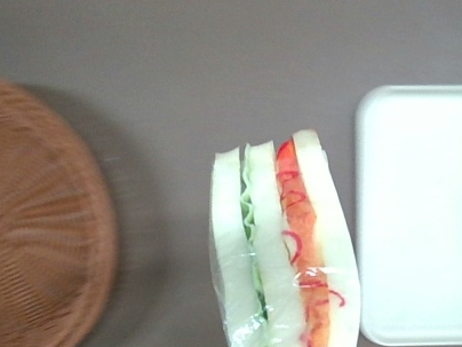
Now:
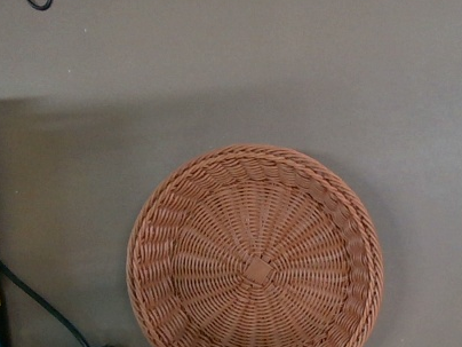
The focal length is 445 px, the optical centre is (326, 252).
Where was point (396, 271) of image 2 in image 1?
[157, 236]
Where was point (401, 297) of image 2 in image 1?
[165, 266]
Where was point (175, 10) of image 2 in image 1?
out of view
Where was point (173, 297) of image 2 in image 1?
out of view
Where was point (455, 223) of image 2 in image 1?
hidden
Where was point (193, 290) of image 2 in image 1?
out of view
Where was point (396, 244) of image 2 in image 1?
[155, 203]
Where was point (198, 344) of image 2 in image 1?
out of view
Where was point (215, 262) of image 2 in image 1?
out of view
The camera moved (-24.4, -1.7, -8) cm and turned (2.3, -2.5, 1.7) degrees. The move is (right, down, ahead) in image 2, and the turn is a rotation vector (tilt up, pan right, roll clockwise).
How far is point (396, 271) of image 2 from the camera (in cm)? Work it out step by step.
Match in image 1: (157, 236)
Lens distortion: small
Without the rotation = (157, 236) rotated by (-2.3, 2.5, -1.7) degrees = (179, 259)
Disparity in x = 179 − 396 = -217 px
Pixels from centre = 179 − 326 = -147 px
Depth = (focal length × move right − pixels from centre × move ahead) ÷ disparity = (445 × (-24.4) − (-147) × (-8)) ÷ (-217) = (-10858 − 1176) ÷ (-217) = -12034 ÷ (-217) = 55.5 cm
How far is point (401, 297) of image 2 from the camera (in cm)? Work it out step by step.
Match in image 1: (165, 266)
Lens distortion: small
Without the rotation = (165, 266) rotated by (-2.3, 2.5, -1.7) degrees = (187, 288)
Disparity in x = 187 − 401 = -214 px
Pixels from centre = 187 − 326 = -139 px
Depth = (focal length × move right − pixels from centre × move ahead) ÷ disparity = (445 × (-24.4) − (-139) × (-8)) ÷ (-214) = (-10858 − 1112) ÷ (-214) = -11970 ÷ (-214) = 55.9 cm
